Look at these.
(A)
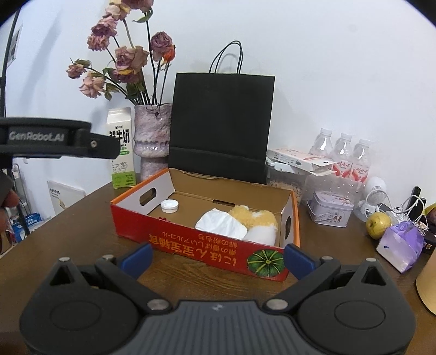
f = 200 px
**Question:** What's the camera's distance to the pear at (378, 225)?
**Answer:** 37.0 cm

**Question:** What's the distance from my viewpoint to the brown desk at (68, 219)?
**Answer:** 38.4 cm

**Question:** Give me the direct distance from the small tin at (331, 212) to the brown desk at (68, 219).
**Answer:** 63.2 cm

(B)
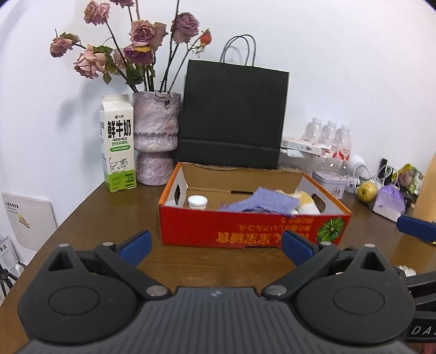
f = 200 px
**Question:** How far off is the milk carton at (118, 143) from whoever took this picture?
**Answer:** 41.9 cm

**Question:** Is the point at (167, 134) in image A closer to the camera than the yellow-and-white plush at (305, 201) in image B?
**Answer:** no

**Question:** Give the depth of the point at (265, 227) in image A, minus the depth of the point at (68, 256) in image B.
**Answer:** 26.9 cm

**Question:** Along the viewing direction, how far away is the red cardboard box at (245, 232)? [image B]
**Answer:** 29.2 cm

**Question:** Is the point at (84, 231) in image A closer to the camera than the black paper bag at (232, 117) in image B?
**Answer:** yes

